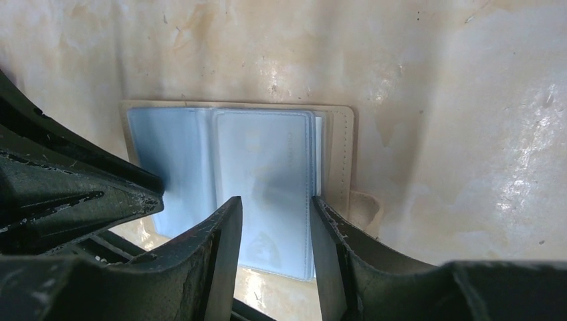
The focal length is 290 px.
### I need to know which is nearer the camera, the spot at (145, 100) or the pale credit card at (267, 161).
the pale credit card at (267, 161)

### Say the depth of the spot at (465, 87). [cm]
around 11.4 cm

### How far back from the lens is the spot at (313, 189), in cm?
around 15.2 cm

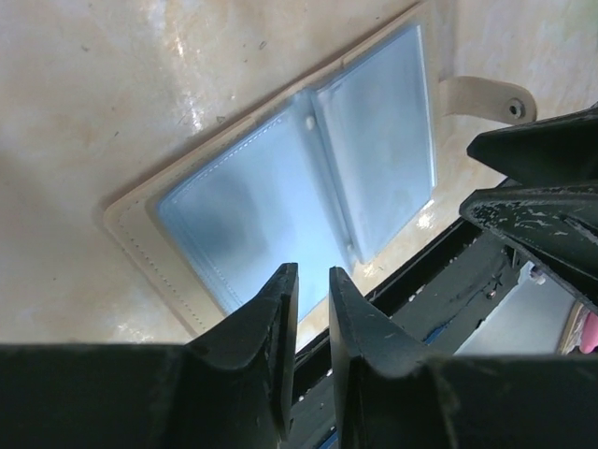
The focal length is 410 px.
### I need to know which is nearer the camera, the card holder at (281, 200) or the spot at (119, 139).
the spot at (119, 139)

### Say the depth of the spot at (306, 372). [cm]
around 23.9 cm

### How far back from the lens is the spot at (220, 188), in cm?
around 14.3 cm

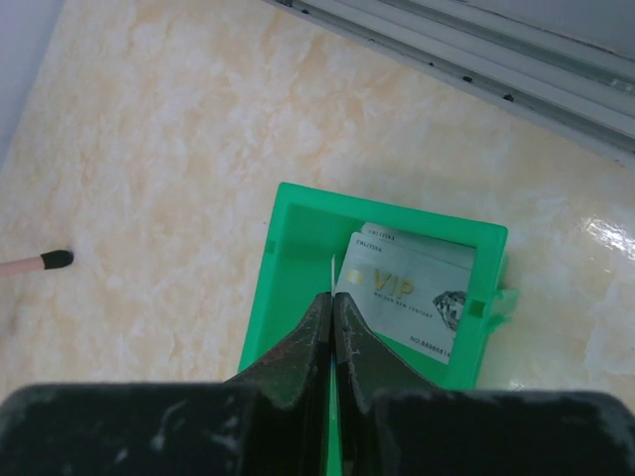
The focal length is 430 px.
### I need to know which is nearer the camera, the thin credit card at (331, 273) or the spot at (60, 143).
the thin credit card at (331, 273)

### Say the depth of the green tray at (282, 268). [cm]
around 23.5 cm

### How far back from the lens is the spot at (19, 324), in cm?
around 53.0 cm

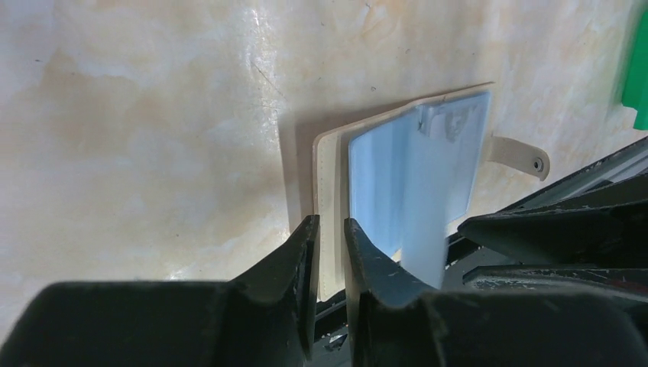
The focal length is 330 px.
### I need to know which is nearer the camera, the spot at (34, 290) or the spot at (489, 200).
the spot at (34, 290)

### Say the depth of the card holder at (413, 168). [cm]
around 21.0 cm

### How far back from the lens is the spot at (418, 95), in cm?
around 19.3 cm

